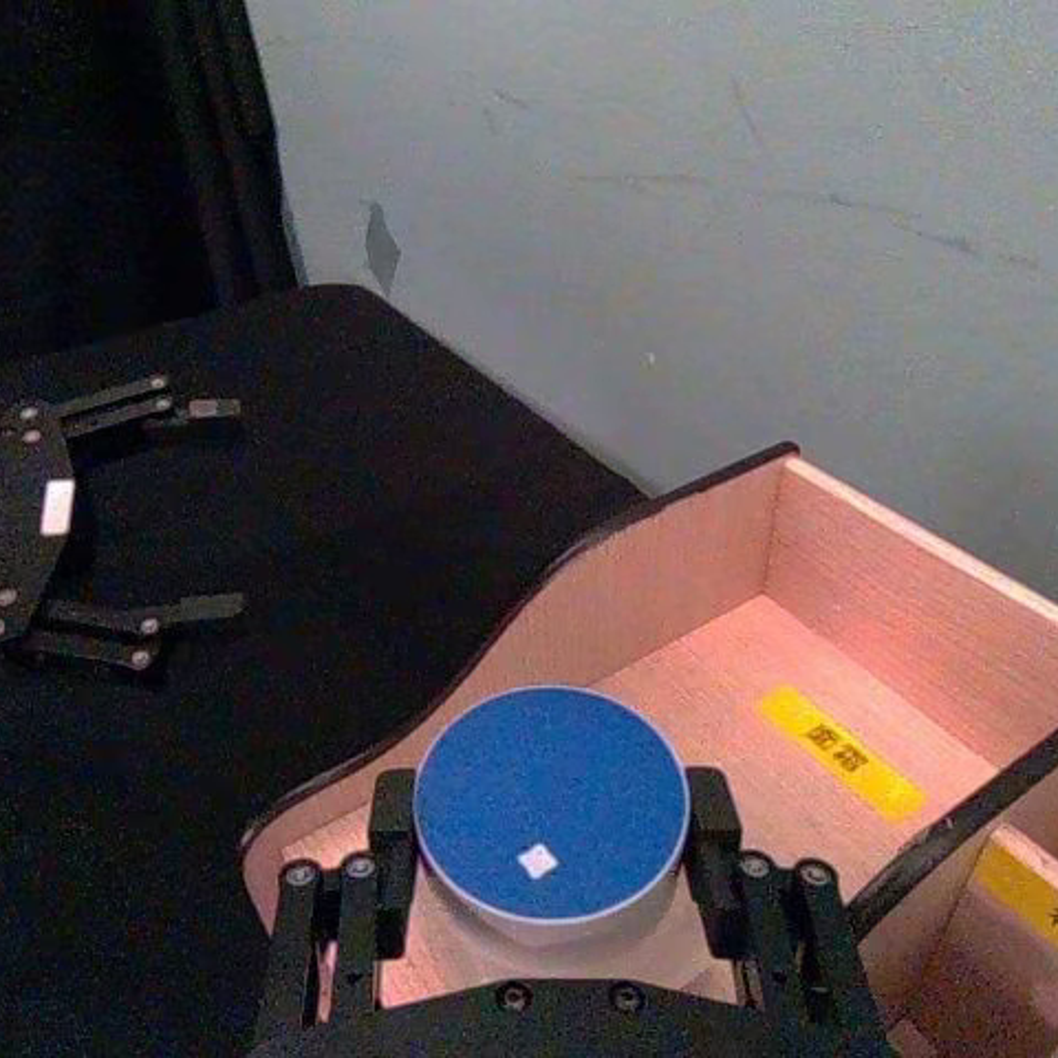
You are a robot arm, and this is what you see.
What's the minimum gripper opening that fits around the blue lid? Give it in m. 0.047
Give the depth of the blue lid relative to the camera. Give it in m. 0.149
